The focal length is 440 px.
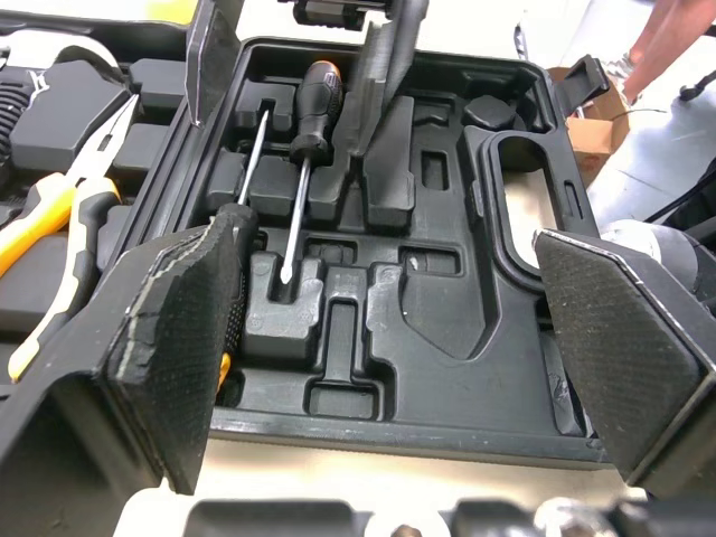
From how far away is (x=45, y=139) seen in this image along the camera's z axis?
0.202 metres

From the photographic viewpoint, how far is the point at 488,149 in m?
0.220

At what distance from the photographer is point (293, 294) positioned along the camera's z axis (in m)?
0.174

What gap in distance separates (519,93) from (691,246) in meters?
0.232

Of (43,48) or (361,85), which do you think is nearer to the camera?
(361,85)

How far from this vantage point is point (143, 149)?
204 millimetres

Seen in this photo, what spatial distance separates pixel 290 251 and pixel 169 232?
49 mm

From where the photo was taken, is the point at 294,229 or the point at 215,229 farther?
the point at 294,229

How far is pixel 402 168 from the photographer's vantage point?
21.5 cm

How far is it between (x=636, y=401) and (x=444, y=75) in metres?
0.236

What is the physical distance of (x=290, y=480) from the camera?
15.1 centimetres

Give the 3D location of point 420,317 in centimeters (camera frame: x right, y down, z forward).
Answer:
(2.5, 2.0, 17.9)

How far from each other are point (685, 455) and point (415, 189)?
16.2 cm

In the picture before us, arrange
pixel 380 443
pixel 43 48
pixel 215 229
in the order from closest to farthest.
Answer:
pixel 215 229, pixel 380 443, pixel 43 48

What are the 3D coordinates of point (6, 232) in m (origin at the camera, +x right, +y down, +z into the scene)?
(-0.139, -0.014, 0.170)

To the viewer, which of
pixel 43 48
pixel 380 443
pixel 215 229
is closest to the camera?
pixel 215 229

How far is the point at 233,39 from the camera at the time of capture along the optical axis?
206 millimetres

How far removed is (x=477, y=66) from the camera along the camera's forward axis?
25.6cm

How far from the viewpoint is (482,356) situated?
163 mm

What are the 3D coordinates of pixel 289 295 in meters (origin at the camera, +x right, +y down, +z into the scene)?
(-0.027, 0.011, 0.174)

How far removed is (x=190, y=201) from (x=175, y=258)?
0.127 meters
